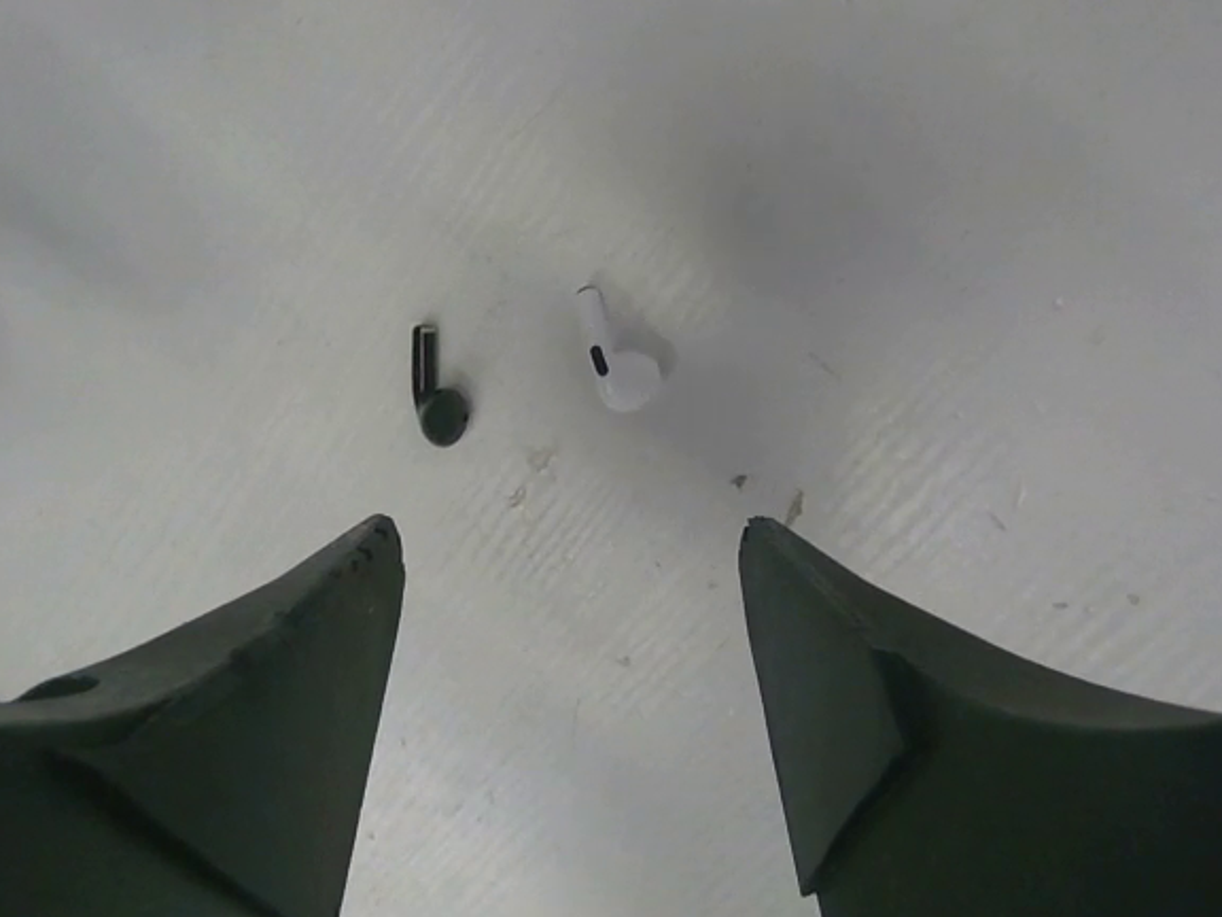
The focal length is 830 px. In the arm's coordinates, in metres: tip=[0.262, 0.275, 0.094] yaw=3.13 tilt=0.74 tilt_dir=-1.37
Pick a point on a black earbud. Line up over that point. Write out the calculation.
Black earbud: pixel (442, 408)
Where the gripper would land: (628, 459)
Offset right in the image ≈ -0.049 m
Offset up in the image ≈ 0.013 m
Image right, in the arm's axes = (cos(yaw), sin(yaw)) = (cos(3.13), sin(3.13)) = (-1.000, 0.012)
Image up, in the arm's axes = (-sin(yaw), cos(yaw)) = (-0.012, -1.000)
Move = offset right × image right + offset up × image up = -0.049 × (-1.000, 0.012) + 0.013 × (-0.012, -1.000) = (0.049, -0.014) m
Goal = tip + move = (0.262, 0.275) + (0.049, -0.014) = (0.311, 0.261) m
Length of the move = √(0.049² + (-0.014)²) = 0.051 m
Lined up already (within 0.02 m)? 0.051 ≥ 0.02, so no
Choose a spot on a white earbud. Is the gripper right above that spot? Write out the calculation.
White earbud: pixel (626, 376)
Where the gripper would land: (628, 459)
Offset right in the image ≈ 0.000 m
Offset up in the image ≈ 0.023 m
Image right, in the arm's axes = (cos(yaw), sin(yaw)) = (cos(3.13), sin(3.13)) = (-1.000, 0.012)
Image up, in the arm's axes = (-sin(yaw), cos(yaw)) = (-0.012, -1.000)
Move = offset right × image right + offset up × image up = 0.000 × (-1.000, 0.012) + 0.023 × (-0.012, -1.000) = (0.000, -0.023) m
Goal = tip + move = (0.262, 0.275) + (0.000, -0.023) = (0.262, 0.252) m
Length of the move = √(0.000² + (-0.023)²) = 0.023 m
Lined up (within 0.02 m)? 0.023 ≥ 0.02, so no
